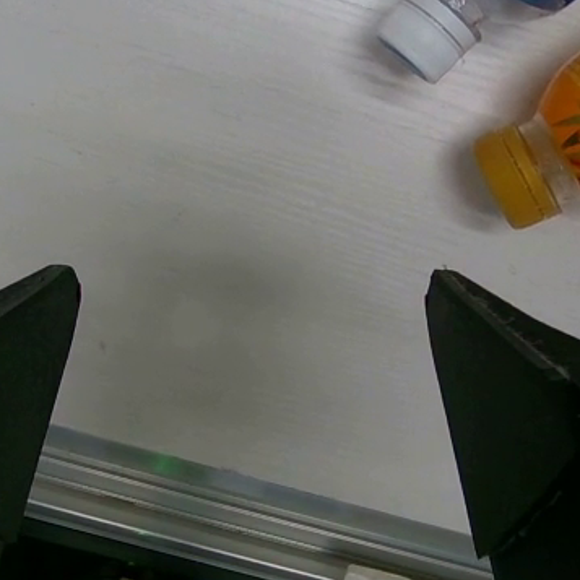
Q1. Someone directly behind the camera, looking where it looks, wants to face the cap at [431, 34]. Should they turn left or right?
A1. right

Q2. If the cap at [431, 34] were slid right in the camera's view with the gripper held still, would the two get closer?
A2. no

